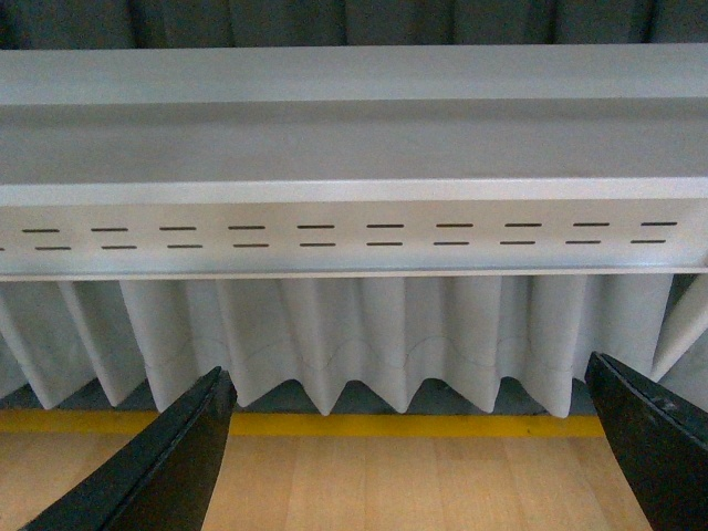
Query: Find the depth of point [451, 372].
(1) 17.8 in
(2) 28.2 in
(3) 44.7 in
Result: 2
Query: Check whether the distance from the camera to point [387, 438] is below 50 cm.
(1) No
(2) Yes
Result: 1
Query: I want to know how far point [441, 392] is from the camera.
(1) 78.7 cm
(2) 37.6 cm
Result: 1
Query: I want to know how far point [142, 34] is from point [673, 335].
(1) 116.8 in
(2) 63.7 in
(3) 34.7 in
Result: 3
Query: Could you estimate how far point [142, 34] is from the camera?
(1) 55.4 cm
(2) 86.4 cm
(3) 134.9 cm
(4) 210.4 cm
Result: 1
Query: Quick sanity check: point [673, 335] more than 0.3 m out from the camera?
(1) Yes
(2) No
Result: 1
